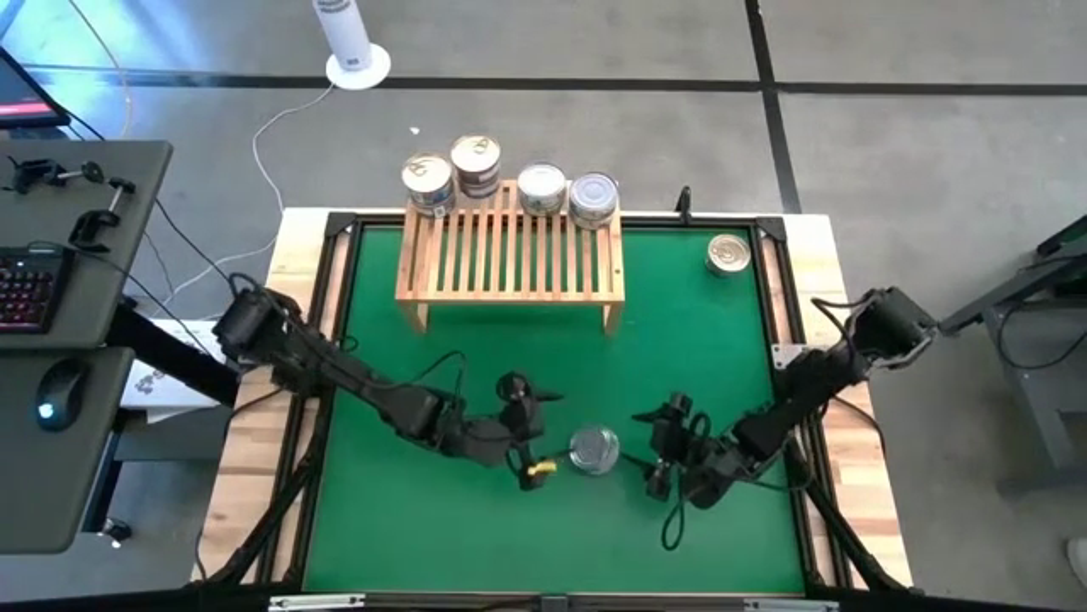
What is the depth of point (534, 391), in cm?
83.3
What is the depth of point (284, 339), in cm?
77.2
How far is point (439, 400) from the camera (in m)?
0.76
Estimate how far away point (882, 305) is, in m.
0.67
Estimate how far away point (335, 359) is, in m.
0.68
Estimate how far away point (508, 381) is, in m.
0.84
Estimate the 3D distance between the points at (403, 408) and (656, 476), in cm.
41.7
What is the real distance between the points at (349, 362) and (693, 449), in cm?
53.7
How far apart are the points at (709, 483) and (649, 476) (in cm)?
12.5
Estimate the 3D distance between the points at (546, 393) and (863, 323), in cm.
45.8
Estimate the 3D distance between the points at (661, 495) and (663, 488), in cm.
1.1
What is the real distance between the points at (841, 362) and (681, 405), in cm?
28.7
